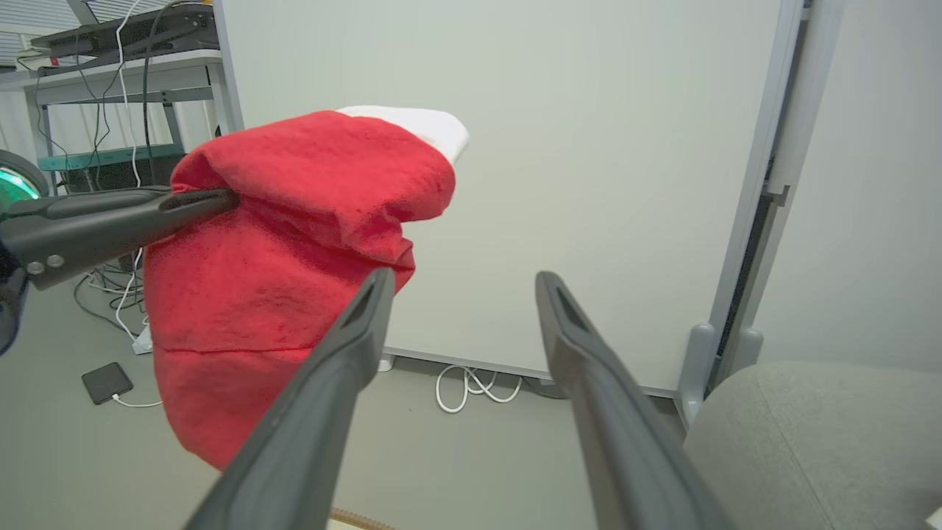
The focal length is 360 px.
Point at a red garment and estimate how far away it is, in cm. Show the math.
Position in the image: (253, 277)
Edges: (155, 362), (390, 124)
Size in the image = sqrt((390 - 155)^2 + (362 - 124)^2) = 334 px
Physical size ≈ 14.2 cm
Depth = focal length * physical size / size in the image = 360 * 14.2 / 334 = 15.3 cm
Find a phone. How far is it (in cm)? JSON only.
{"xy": [106, 381], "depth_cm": 89.9}
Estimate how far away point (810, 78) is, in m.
0.496
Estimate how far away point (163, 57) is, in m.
0.841
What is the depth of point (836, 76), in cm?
48.5
